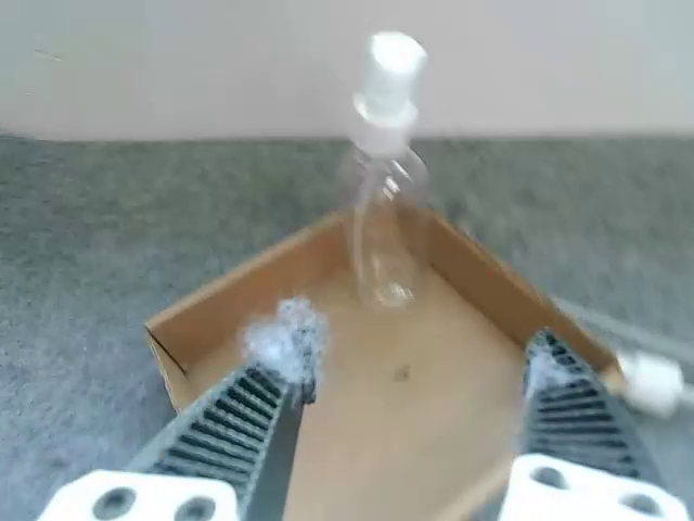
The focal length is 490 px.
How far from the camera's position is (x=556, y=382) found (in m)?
0.098

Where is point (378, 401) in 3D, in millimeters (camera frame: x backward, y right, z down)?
(-241, 16, 70)

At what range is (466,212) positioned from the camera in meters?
0.310

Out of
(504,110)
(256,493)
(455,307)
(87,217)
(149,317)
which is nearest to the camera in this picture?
(256,493)

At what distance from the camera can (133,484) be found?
7.4 centimetres

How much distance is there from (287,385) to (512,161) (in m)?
0.273

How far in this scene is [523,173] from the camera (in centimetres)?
32.2

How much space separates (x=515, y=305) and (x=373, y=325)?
0.074 meters

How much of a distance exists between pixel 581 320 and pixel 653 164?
129 millimetres

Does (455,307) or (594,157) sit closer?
(455,307)

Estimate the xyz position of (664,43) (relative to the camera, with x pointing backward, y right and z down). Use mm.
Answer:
(-278, 181, -123)

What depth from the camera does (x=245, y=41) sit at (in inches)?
12.98

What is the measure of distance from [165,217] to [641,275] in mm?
305

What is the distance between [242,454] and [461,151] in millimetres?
298

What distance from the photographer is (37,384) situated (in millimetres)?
284

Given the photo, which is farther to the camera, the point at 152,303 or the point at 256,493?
the point at 152,303

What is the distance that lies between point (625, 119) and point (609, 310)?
0.476 ft

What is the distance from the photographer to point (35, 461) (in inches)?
10.04

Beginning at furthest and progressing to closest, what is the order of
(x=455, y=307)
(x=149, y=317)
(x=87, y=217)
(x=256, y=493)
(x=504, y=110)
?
1. (x=87, y=217)
2. (x=504, y=110)
3. (x=149, y=317)
4. (x=455, y=307)
5. (x=256, y=493)

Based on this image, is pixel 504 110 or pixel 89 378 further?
pixel 504 110

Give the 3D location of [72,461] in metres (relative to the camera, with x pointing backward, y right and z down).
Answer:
(-0.251, -0.140, 0.104)

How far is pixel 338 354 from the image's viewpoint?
26.0cm

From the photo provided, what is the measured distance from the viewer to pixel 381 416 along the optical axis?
23.6 cm
